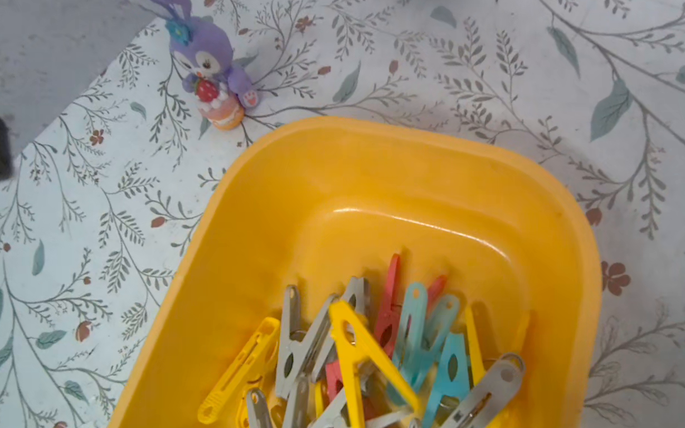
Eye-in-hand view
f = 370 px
> Of the point at 113,329 and the point at 295,264, which one is farther from the camera?
point at 113,329
> Where along the depth axis is the point at 152,349, counting from the camera, in cm? Just the number.
16.2
> Can you tell how far the point at 661,95 is from the camera, in cm? Just the number.
19.5
